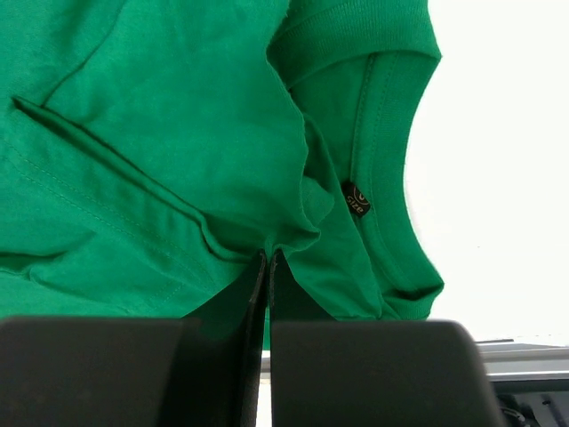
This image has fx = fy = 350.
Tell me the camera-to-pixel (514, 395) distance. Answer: 26.5 cm
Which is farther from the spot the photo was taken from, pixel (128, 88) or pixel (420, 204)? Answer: pixel (420, 204)
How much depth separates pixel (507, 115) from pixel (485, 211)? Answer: 2.9 cm
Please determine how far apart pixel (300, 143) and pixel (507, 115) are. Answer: 9.0 cm
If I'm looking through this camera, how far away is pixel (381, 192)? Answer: 16.5 cm
